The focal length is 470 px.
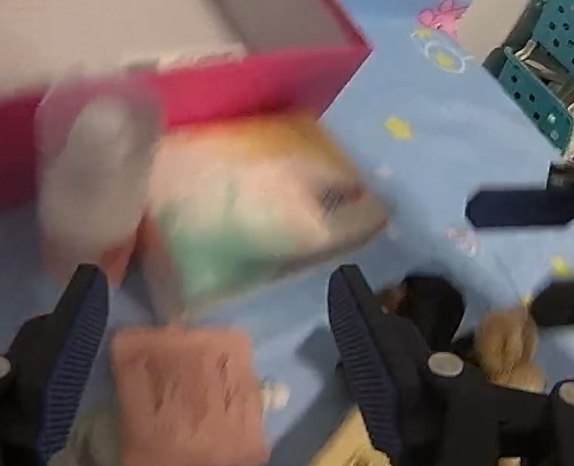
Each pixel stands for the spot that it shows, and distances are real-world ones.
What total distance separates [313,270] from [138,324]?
0.10 meters

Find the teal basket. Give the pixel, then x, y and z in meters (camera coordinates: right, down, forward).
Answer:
[572, 45], at (0.559, -0.322, 0.726)

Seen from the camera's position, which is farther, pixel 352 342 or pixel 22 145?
pixel 22 145

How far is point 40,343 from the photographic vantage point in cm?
8.2

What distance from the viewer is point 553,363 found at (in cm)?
32.9

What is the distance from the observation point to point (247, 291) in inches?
8.84

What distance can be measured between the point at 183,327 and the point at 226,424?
0.05 meters

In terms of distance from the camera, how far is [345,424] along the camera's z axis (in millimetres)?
219

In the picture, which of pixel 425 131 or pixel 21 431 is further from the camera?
pixel 425 131

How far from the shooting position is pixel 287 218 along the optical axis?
0.740 ft

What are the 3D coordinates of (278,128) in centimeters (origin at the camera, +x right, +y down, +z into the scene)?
(-0.4, -5.8, 25.9)

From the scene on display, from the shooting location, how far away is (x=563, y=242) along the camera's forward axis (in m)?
0.41

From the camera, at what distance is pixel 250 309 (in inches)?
10.05

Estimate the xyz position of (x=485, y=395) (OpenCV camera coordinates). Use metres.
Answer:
(0.037, 0.030, 0.077)

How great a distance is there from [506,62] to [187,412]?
91.4 centimetres

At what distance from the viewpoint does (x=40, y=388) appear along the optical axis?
0.07 metres

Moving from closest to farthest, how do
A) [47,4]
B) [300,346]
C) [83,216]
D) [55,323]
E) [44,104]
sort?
[55,323] → [44,104] → [83,216] → [300,346] → [47,4]

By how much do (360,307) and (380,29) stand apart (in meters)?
0.47
